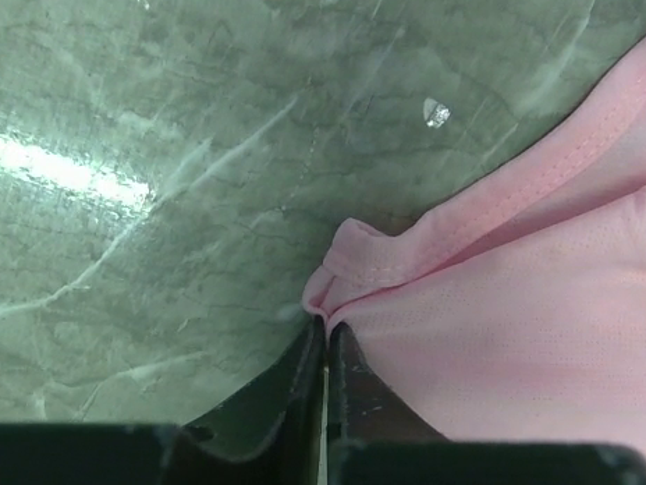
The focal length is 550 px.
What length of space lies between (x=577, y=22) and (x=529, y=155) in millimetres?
32

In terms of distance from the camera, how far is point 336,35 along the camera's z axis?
0.401 feet

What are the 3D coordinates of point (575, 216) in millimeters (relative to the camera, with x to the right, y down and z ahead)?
(69, -7, 146)

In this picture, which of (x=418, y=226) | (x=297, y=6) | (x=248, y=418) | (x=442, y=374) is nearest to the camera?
(x=248, y=418)

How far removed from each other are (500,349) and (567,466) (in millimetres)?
138

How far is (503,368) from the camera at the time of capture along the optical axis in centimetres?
16.6

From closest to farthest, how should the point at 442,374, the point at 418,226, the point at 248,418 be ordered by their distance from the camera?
the point at 248,418
the point at 418,226
the point at 442,374

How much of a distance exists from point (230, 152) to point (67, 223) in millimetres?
42

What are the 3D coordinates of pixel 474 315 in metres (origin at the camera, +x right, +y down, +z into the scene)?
(0.044, 0.021, 0.155)

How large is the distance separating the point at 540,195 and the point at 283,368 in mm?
84

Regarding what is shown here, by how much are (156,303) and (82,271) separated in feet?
0.06

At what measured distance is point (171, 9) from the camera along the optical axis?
0.12 m

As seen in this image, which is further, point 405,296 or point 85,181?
point 405,296

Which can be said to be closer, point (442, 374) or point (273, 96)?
point (273, 96)

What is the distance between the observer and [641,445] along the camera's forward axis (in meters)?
0.19

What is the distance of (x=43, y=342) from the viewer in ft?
0.47

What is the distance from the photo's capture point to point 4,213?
128 millimetres

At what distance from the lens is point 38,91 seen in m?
0.12

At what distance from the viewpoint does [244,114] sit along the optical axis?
126 mm

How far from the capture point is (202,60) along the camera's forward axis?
0.12 m

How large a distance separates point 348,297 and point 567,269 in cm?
6.3

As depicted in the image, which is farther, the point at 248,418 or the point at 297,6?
the point at 297,6

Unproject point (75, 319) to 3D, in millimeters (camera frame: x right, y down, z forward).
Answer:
(-63, 20, 141)
